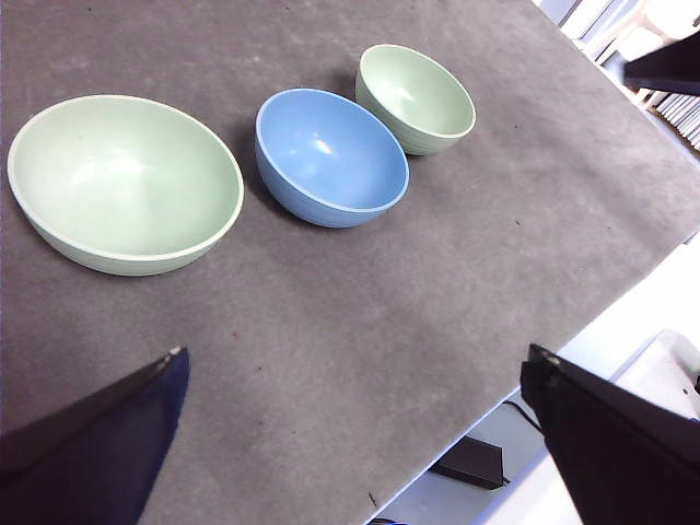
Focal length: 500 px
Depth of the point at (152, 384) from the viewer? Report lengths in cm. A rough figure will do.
Roughly 9 centimetres
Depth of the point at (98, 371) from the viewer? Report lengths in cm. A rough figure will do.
Roughly 30 centimetres
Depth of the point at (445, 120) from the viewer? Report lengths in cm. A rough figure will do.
Roughly 57 centimetres
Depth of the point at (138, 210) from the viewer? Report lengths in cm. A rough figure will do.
Roughly 37 centimetres
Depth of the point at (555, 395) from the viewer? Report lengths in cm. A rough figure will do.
Roughly 10 centimetres
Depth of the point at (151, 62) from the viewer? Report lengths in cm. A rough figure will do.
Roughly 46 centimetres
